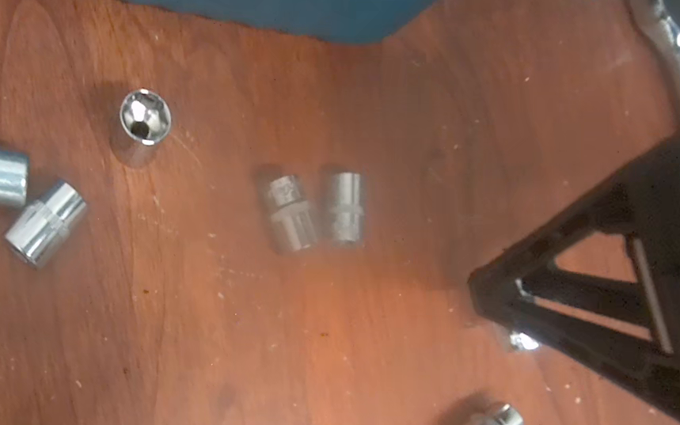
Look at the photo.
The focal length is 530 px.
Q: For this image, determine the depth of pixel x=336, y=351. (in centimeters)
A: 20.4 cm.
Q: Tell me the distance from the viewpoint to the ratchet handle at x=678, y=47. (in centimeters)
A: 33.2 cm.
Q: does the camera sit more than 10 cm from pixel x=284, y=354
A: Yep.
